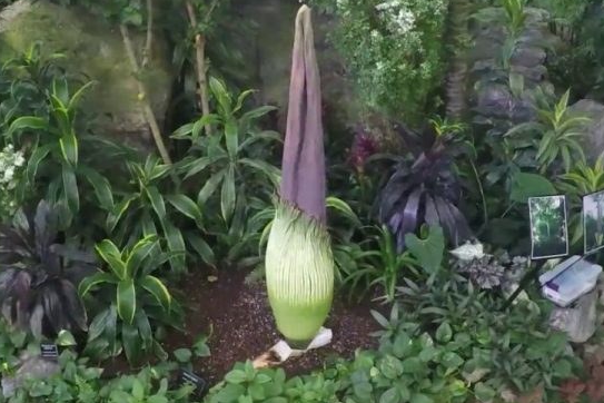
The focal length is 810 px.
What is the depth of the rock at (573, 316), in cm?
324.8
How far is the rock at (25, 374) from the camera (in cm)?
298.8
